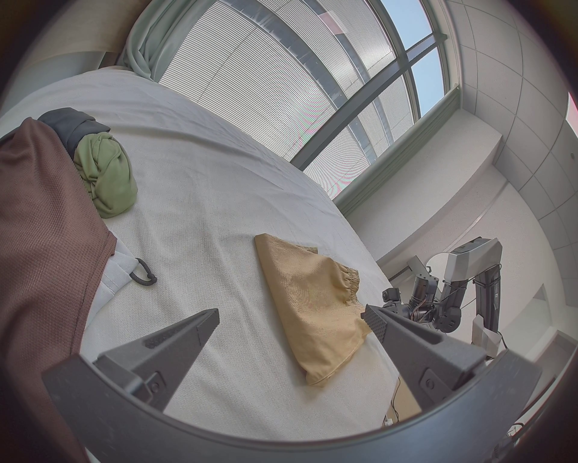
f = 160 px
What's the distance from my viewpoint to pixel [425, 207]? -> Pixel [425, 207] sits about 1.54 metres away.
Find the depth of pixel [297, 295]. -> Somewhere near 0.22 metres.
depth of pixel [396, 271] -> Looks like 2.07 metres.
